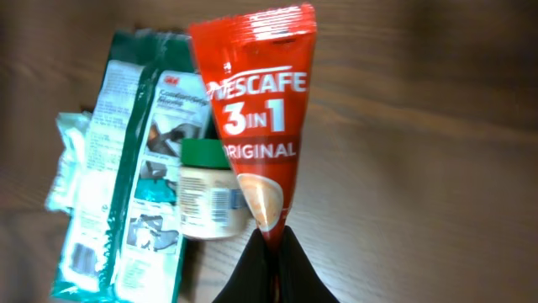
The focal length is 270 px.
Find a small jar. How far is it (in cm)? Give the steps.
Pixel: (206, 198)
Opposite edges: (214, 139), (214, 239)
Apparent size = 239 - 139 = 100 px
True size ≈ 8.2 cm
Depth = focal length · true size / apparent size = 270 · 8.2 / 100 = 22.1 cm
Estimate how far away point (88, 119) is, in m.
0.312
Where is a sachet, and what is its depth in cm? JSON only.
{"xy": [256, 126], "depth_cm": 7.8}
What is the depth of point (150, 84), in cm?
27.6
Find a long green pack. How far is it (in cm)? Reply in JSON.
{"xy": [134, 194], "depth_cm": 26.5}
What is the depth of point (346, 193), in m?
0.250
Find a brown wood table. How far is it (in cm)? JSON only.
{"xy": [437, 168], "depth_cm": 22.8}
